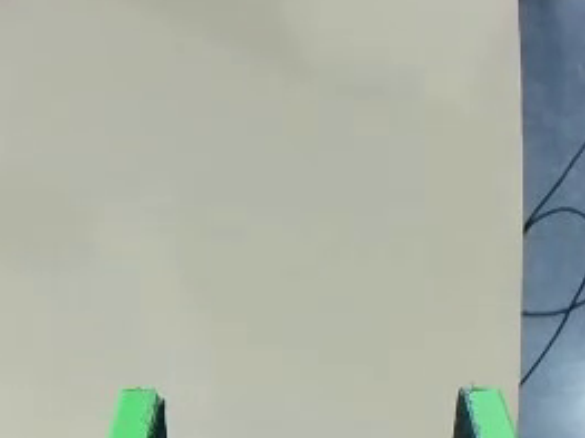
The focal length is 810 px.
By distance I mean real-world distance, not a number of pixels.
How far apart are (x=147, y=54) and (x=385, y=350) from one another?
31.1 centimetres

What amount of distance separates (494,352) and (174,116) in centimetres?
32.1

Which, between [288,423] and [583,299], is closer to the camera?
[288,423]

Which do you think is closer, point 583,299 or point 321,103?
point 321,103

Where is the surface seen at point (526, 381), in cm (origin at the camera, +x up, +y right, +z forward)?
(-31.3, 45.2, 149.2)

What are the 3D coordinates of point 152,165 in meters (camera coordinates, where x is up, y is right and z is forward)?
(0.044, -0.115, 0.652)

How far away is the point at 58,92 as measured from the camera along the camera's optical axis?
26.03 inches

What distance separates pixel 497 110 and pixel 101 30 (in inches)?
13.22

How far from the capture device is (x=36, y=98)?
663 mm

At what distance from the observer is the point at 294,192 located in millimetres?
640

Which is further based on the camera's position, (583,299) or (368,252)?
(583,299)

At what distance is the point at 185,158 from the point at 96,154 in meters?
0.077

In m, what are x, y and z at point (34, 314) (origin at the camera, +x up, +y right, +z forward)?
(-0.081, -0.220, 0.659)

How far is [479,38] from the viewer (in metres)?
0.630

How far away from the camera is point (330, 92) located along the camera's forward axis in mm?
640

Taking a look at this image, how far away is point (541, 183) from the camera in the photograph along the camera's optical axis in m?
1.494

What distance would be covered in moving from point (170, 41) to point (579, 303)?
1.103 metres

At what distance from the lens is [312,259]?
0.638 m

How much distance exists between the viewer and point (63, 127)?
2.166ft

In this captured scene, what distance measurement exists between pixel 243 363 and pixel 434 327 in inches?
6.13

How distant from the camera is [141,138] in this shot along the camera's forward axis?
0.653 meters
